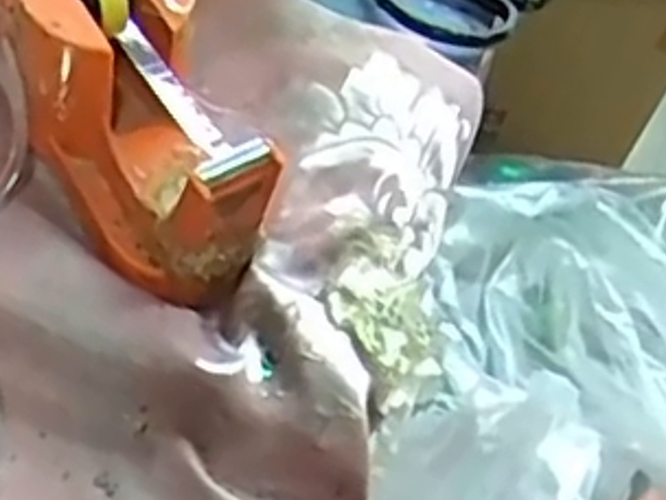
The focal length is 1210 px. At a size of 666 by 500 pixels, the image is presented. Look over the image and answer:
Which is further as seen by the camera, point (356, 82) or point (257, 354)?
point (356, 82)

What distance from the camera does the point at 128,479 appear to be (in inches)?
17.73

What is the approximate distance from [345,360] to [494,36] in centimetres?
21.8

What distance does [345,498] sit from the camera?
46.4cm

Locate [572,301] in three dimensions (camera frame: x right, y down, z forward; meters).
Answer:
(0.175, 0.038, 0.918)

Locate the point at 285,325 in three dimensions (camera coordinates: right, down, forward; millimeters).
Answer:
(-19, 30, 479)

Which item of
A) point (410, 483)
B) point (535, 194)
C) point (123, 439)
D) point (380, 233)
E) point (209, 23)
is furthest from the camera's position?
point (535, 194)

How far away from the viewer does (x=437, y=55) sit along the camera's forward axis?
588 millimetres

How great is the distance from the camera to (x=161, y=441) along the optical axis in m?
0.457

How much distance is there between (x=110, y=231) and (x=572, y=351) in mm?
484

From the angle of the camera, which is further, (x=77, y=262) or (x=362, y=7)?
(x=362, y=7)

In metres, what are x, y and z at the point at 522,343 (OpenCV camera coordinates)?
(0.134, 0.067, 0.891)

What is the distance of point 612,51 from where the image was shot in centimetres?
116.9

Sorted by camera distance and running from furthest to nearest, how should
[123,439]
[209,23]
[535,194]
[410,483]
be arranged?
[535,194], [410,483], [209,23], [123,439]

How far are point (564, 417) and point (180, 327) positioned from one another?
399 millimetres

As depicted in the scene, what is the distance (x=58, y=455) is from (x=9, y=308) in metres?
0.060

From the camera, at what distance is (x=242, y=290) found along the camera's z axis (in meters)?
0.488

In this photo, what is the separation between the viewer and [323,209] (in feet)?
1.667

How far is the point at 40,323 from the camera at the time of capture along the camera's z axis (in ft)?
1.518

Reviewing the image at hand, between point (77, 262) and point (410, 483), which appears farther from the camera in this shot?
point (410, 483)

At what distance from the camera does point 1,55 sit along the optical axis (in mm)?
511

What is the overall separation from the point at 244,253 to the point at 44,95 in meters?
0.105

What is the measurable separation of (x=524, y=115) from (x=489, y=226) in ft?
1.122
